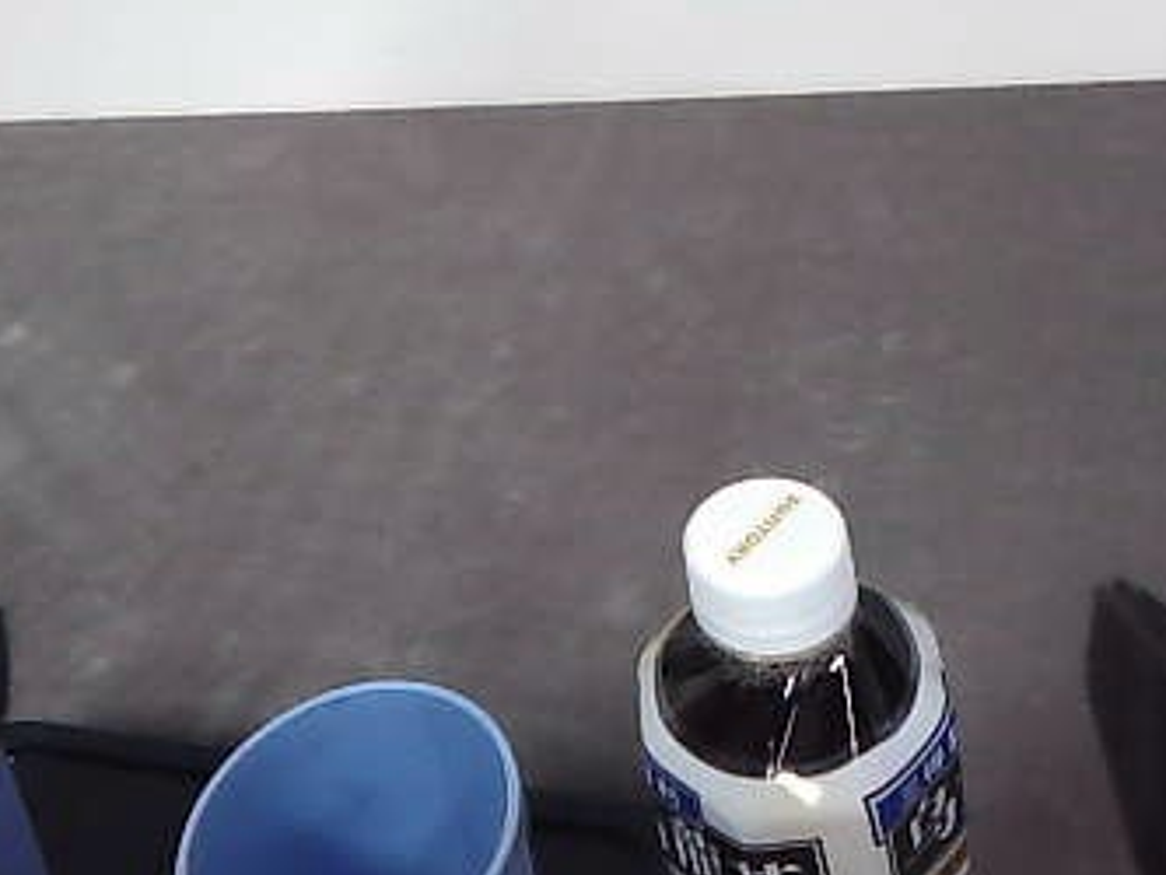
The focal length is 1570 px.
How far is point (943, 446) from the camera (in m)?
0.579
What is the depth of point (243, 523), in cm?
61.7
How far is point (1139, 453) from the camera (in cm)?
55.8
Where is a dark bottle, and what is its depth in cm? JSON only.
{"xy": [800, 810], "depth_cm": 28.7}
